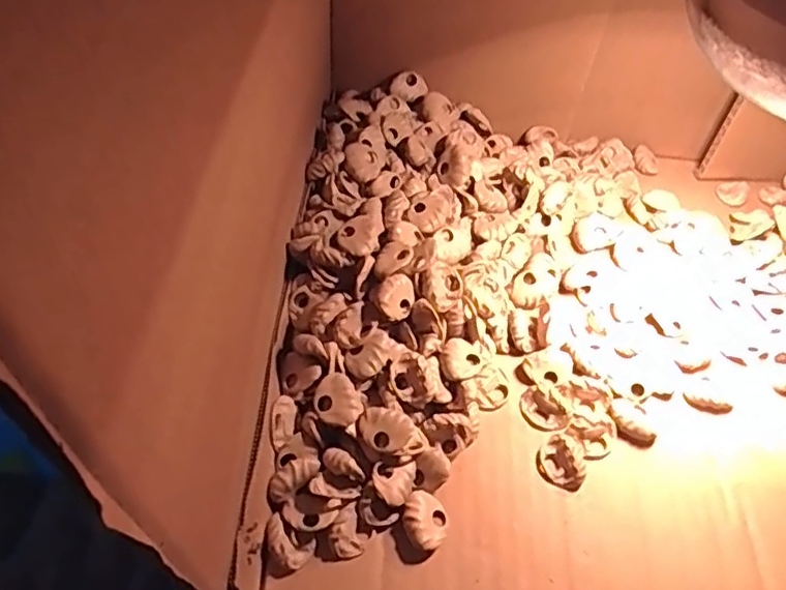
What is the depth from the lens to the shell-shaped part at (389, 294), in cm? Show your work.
Opposite edges: (378, 310), (412, 281)
True size across the view ≈ 2.1 cm
Apparent size = √((412 − 378)² + (310 − 281)²) = 45 px
Focal length ≈ 630 px
Distance = focal length × true size ÷ apparent size = 630 × 2.1 ÷ 45 = 29.4 cm
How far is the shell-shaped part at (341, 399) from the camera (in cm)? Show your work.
Opposite edges: (339, 372), (339, 426)
True size across the view ≈ 2.4 cm
Apparent size = 426 − 372 = 54 px
Distance = focal length × true size ÷ apparent size = 630 × 2.4 ÷ 54 = 28.0 cm
